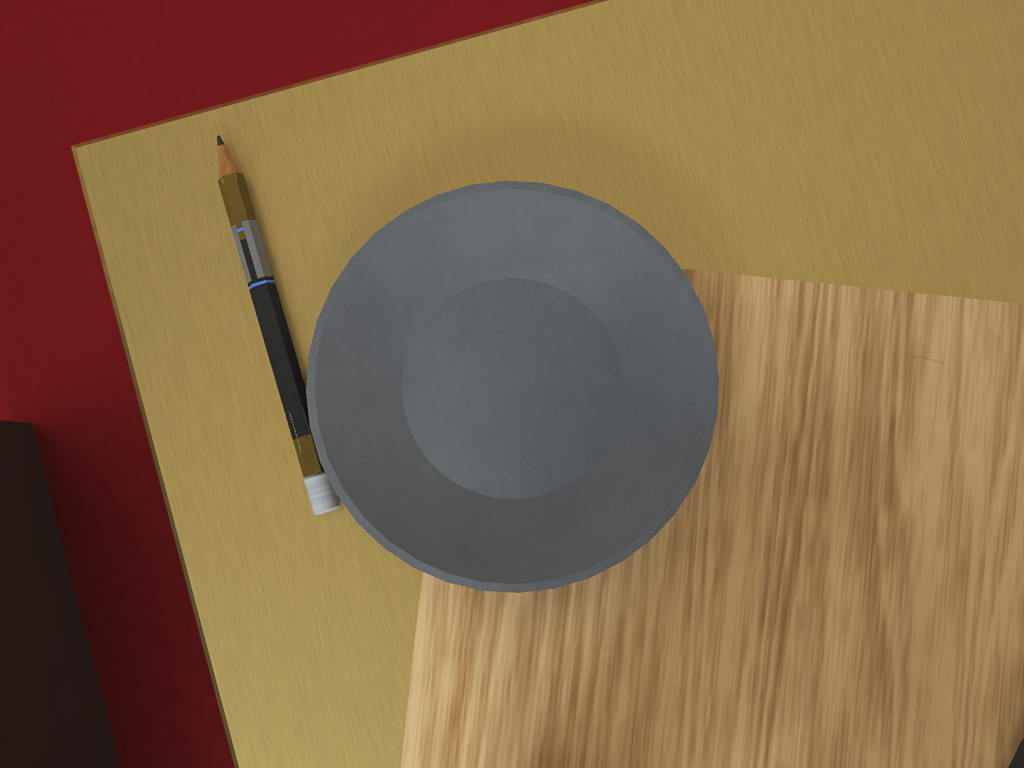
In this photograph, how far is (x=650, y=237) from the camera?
0.465m

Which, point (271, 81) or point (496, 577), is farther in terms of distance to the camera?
point (271, 81)

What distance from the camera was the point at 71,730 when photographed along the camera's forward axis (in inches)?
46.88

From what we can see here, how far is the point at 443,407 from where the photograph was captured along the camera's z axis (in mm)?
481

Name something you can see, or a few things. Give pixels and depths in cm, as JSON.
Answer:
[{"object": "plate", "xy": [512, 386], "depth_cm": 48.1}]

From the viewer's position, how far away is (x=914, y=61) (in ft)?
1.616

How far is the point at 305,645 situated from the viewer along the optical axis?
18.91 inches

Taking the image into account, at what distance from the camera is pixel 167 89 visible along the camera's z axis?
1.328 m

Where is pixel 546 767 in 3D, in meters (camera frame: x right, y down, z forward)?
(0.012, 0.139, 0.477)

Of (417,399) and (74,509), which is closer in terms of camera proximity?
(417,399)

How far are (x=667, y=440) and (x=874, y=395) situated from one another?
8.1cm

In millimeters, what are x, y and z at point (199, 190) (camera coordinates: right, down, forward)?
(-116, -72, 491)

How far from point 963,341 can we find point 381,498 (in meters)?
0.220

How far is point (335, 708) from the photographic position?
0.479 metres

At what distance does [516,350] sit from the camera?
1.582 ft

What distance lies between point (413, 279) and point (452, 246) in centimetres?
1.8

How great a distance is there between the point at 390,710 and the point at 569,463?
0.363 feet

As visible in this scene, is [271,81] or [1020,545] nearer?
[1020,545]
